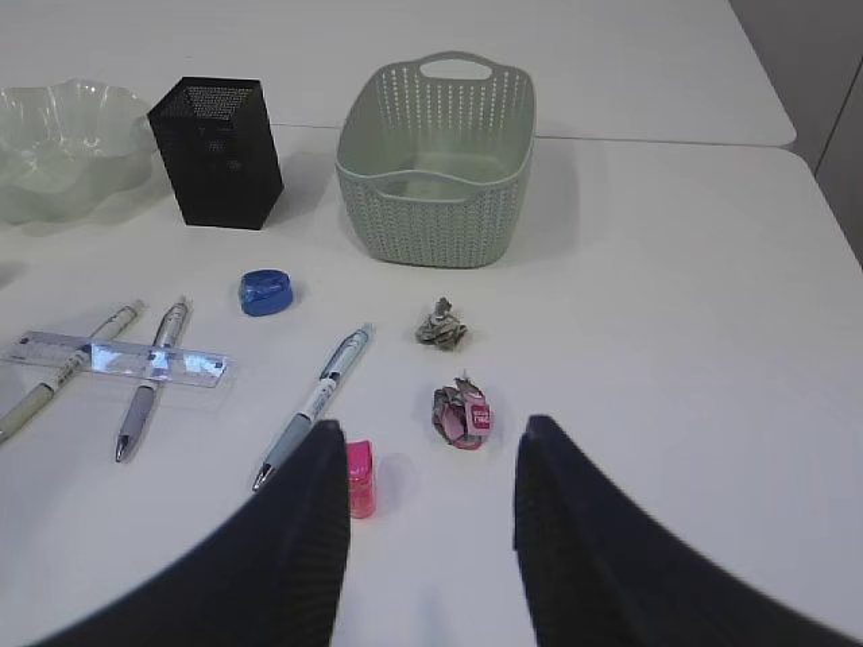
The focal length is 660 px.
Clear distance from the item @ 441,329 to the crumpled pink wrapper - 5.1 centimeters
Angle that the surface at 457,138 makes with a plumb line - 9 deg
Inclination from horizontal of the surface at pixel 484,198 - 78 deg
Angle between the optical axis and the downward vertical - 45 deg
